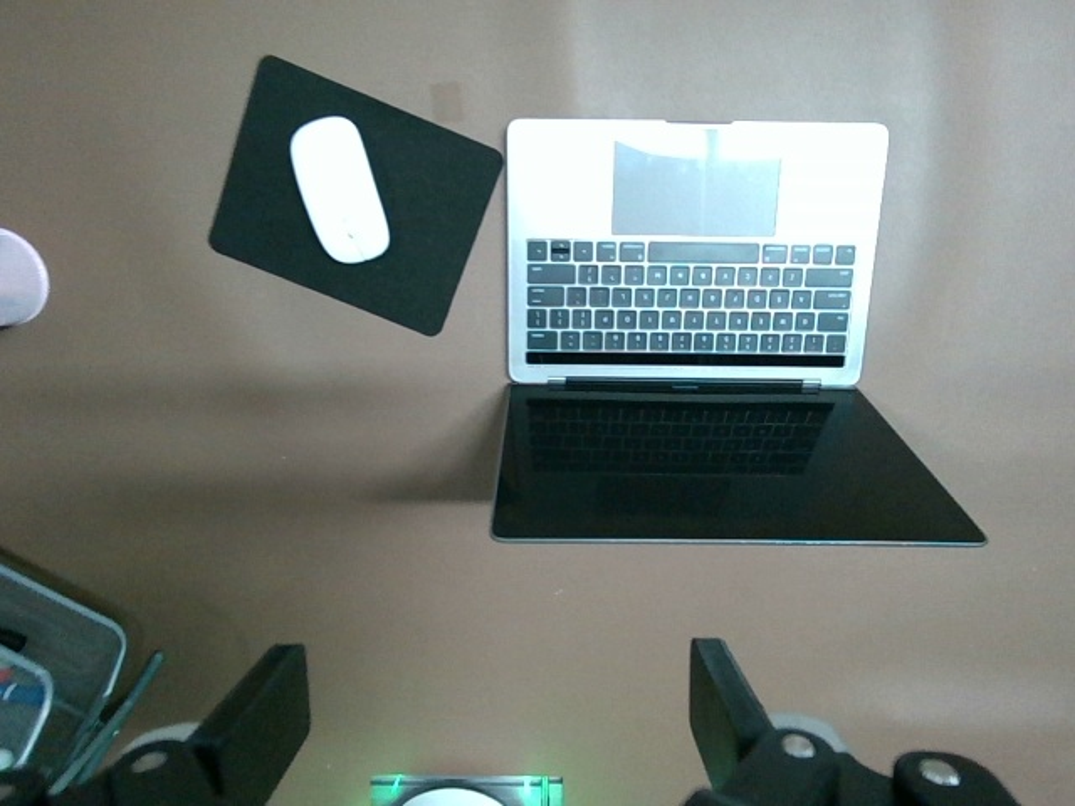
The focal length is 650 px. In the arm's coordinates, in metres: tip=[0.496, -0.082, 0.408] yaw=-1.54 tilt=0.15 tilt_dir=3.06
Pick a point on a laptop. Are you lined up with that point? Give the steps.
Laptop: pixel (697, 321)
Spot straight below the gripper: (538, 369)
Offset right in the image ≈ 0.136 m
Offset up in the image ≈ 0.038 m
Image right, in the arm's axes = (cos(yaw), sin(yaw)) = (cos(-1.54), sin(-1.54)) = (0.031, -1.000)
Image up, in the arm's axes = (-sin(yaw), cos(yaw)) = (1.000, 0.031)
Move = offset right × image right + offset up × image up = 0.136 × (0.031, -1.000) + 0.038 × (1.000, 0.031) = (0.042, -0.135) m
Target = tip + move = (0.496, -0.082) + (0.042, -0.135) = (0.538, -0.217) m
Length of the move = √(0.042² + (-0.135)²) = 0.141 m
Lined up (within 0.02 m)? 0.141 ≥ 0.02, so no
